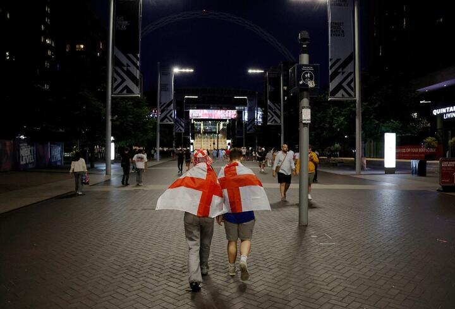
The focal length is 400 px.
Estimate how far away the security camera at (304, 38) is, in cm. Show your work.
Opposite edges: (304, 30), (304, 45)
Physical size ≈ 33.1 cm
Size in the image = 45 - 30 = 15 px
Distance = focal length * physical size / size in the image = 400 * 33.1 / 15 = 882.7 cm
